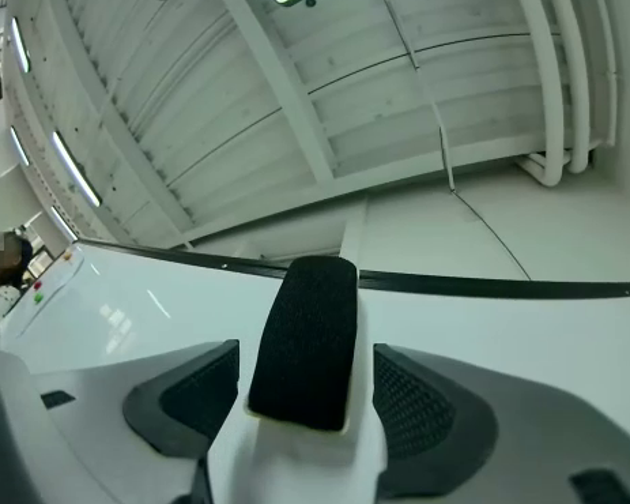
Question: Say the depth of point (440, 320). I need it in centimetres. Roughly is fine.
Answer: About 15 cm

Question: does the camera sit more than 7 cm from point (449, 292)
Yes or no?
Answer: Yes

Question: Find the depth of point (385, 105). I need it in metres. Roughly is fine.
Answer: About 0.95 m

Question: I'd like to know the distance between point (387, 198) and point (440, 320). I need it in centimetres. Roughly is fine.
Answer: About 114 cm

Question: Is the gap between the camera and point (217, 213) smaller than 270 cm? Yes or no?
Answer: Yes

